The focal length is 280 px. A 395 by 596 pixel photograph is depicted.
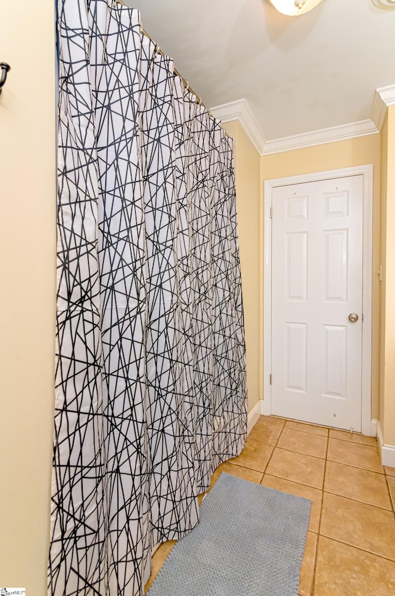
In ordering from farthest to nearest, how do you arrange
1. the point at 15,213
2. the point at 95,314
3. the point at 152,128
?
the point at 152,128 > the point at 95,314 > the point at 15,213

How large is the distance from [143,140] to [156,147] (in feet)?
0.19

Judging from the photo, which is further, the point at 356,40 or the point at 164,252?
the point at 356,40

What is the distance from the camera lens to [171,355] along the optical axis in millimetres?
1214

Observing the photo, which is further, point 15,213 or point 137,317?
point 137,317

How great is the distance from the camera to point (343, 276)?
2326 millimetres

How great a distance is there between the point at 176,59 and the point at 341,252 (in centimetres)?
178

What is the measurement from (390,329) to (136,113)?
195 cm

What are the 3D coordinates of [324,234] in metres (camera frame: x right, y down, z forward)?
(1.07, -0.54, 2.38)

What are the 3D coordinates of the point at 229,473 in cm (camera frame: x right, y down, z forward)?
(20, 113, 181)

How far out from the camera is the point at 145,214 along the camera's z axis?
118 centimetres

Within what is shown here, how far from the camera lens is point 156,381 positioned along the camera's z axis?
1.19 metres

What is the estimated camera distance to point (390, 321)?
189cm

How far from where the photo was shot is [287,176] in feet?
8.20

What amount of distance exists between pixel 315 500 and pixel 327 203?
2.13 m

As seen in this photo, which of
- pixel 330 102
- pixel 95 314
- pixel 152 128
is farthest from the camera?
pixel 330 102

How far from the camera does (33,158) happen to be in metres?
0.77

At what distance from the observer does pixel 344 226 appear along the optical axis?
2.30 meters

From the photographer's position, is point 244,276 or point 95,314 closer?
point 95,314

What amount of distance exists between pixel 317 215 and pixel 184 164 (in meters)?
1.51

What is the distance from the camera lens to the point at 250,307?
237 centimetres

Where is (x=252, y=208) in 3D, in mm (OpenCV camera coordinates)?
(474, -770, 2418)

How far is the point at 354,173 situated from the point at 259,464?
231 cm
